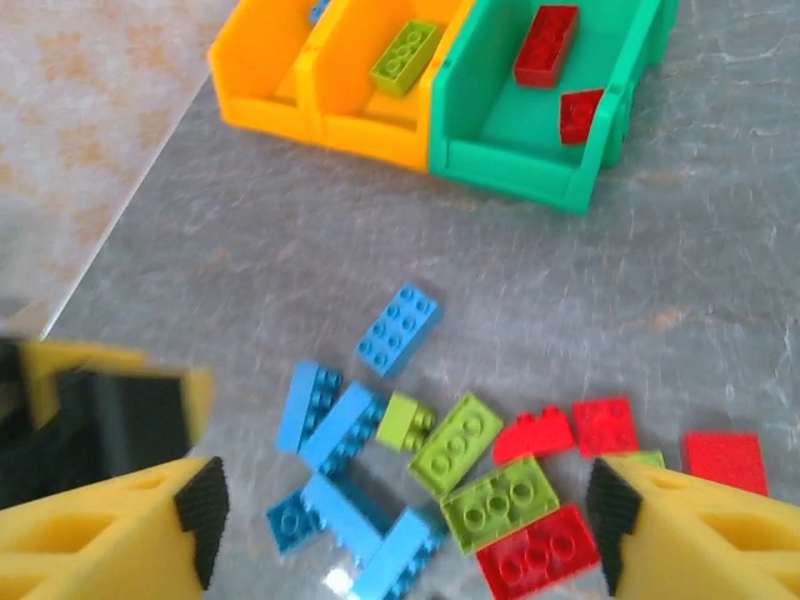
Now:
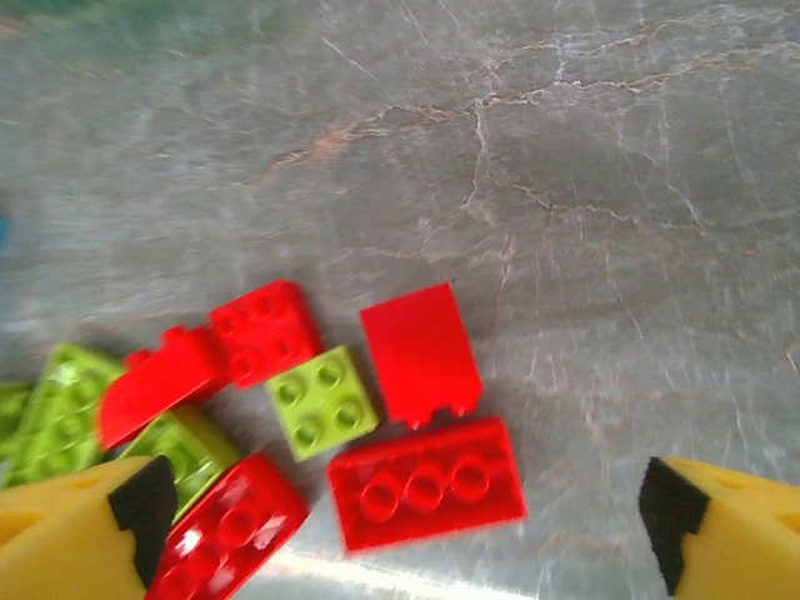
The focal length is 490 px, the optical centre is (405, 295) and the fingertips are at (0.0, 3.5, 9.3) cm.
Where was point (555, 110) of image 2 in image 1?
out of view
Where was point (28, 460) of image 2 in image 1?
[424, 457]
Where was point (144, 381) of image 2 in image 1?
[529, 434]
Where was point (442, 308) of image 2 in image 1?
[750, 452]
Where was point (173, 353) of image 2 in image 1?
[551, 422]
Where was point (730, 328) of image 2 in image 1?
out of view
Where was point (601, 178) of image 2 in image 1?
out of view
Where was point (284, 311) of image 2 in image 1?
[623, 417]
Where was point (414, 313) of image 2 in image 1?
[728, 448]
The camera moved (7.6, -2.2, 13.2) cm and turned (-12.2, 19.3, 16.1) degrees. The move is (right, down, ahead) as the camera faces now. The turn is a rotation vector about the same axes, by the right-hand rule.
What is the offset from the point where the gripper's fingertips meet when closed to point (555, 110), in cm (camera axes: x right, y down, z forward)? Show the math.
Same point in image 1: out of view, so can't triangulate
Estimated depth ≈ 19.1 cm
Right of the camera = (x − centre x) × depth ÷ focal length = (555 − 405) × 19.1 ÷ 490 = 5.8 cm
Down from the camera = (y − centre y) × depth ÷ focal length = (110 − 295) × 19.1 ÷ 490 = -7.2 cm
Offset = (right, down, depth) − fingertips = (5.8, -7.2, 19.1) − (0.0, 3.5, 9.3) = (5.8, -10.7, 9.8) cm
If I closed now, would that point be between the fingertips? no
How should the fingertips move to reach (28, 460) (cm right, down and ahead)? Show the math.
Same point in image 1: (424, 457)
Lens distortion: small
Corrected for the turn = (424, 457) rotated by (12.2, -19.3, -16.1) degrees = (289, 363)
Disparity in x = 289 − 28 = 261 px
Pixels from centre = 289 − 405 = -116 px
Depth = (focal length × move right − pixels from centre × move ahead) ÷ disparity = (490 × 7.6 − (-116) × 13.2) ÷ 261 = (3724 − (-1531.2)) ÷ 261 = 5255.2 ÷ 261 = 20.1 cm
Right of the camera ≈ -15.7 cm
Down from the camera ≈ 6.8 cm
Offset = (right, down, depth) − fingertips = (-15.7, 6.8, 20.1) − (0.0, 3.5, 9.3) = (-15.7, 3.3, 10.8) cm
If I closed now, would that point be between the fingertips? no
